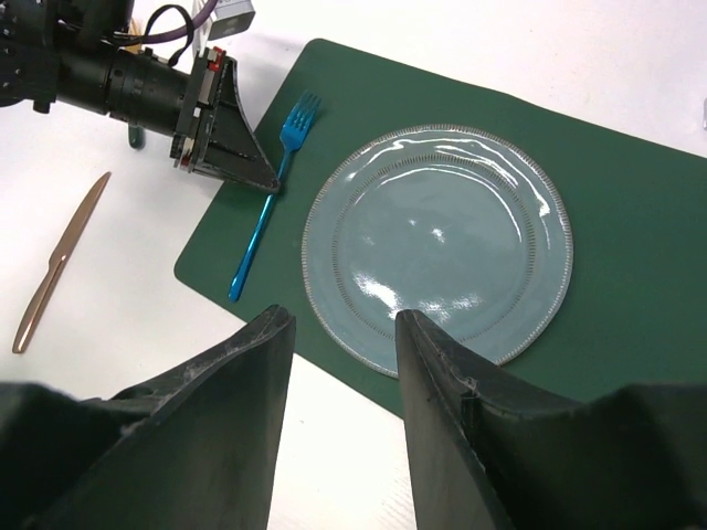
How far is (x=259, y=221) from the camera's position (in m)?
0.425

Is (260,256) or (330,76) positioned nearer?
(260,256)

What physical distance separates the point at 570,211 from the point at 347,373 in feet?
0.763

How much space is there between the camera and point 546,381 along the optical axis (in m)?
0.332

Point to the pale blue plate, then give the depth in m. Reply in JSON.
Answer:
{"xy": [436, 248], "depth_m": 0.373}

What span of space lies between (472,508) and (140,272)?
45.0 cm

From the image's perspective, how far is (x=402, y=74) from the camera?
43.5 cm

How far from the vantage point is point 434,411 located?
85mm

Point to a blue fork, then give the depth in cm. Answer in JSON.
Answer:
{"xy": [268, 199], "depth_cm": 42.9}

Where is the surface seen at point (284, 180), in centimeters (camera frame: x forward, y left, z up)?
(43.6, 6.7, 8.2)

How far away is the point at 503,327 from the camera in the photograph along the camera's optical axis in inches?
13.24

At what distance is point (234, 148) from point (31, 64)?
0.503 ft

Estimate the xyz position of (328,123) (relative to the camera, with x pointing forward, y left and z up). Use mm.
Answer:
(441, 22, 141)

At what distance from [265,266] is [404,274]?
0.135m

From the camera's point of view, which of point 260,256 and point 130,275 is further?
point 130,275

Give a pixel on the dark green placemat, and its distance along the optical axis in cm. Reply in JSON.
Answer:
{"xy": [619, 221], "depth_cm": 35.0}

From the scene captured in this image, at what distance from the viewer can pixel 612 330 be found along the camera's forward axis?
13.02 inches

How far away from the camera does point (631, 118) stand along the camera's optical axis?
370 mm

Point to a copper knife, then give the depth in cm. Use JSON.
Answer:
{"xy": [61, 265], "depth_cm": 47.5}

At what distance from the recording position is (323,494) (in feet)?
1.151

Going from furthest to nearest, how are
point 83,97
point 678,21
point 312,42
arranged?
point 312,42
point 678,21
point 83,97
